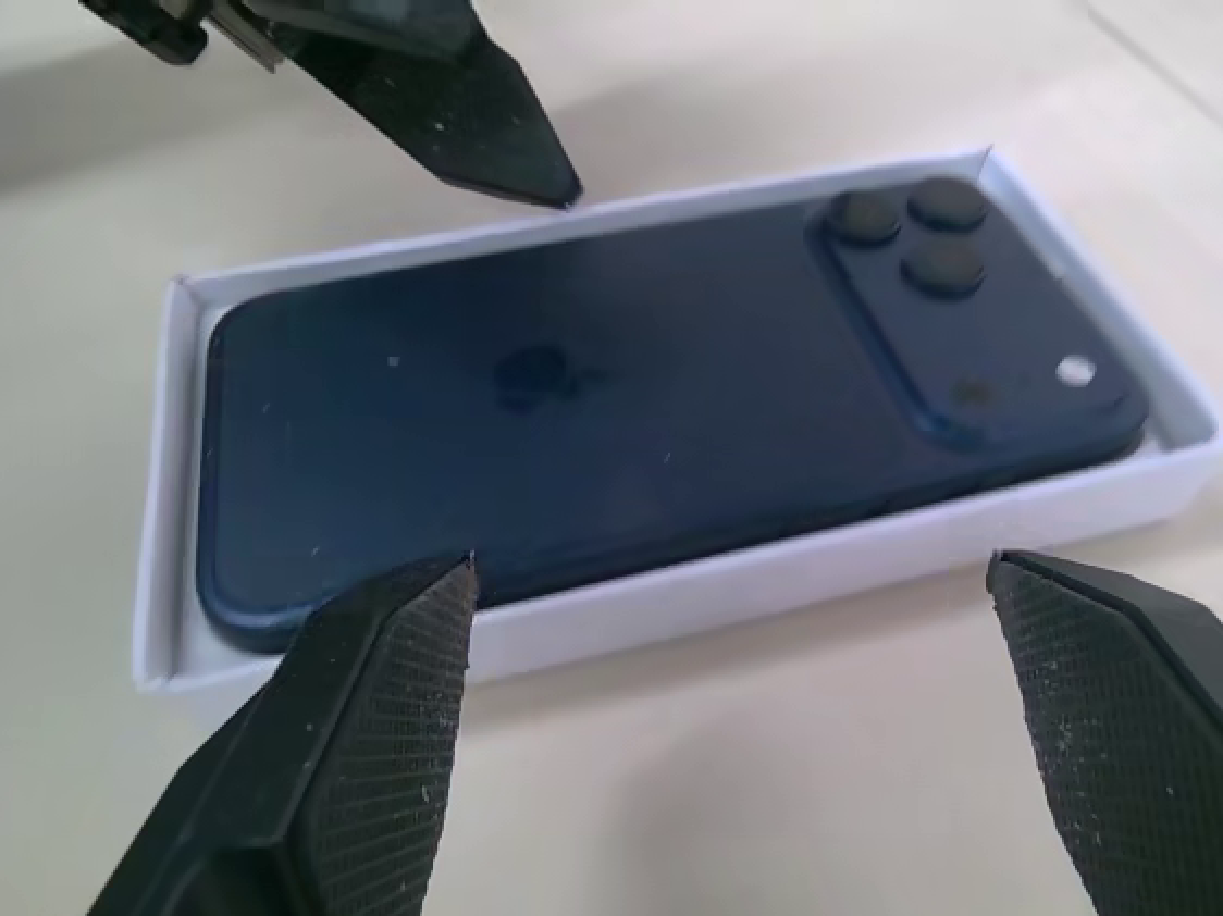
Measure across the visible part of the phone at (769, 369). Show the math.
Physical size: about 16.8 cm
Opposite edges: (201, 487), (1077, 306)
Apparent size = sqrt((1077 - 201)^2 + (487 - 306)^2) = 895 px
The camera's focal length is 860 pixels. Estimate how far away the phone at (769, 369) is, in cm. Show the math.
Depth = focal length * physical size / apparent size = 860 * 16.8 / 895 = 16.1 cm
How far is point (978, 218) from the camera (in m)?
0.182
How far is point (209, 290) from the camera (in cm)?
17.9
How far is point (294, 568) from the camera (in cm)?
13.4
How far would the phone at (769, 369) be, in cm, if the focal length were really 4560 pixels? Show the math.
Depth = focal length * physical size / apparent size = 4560 * 16.8 / 895 = 85.6 cm
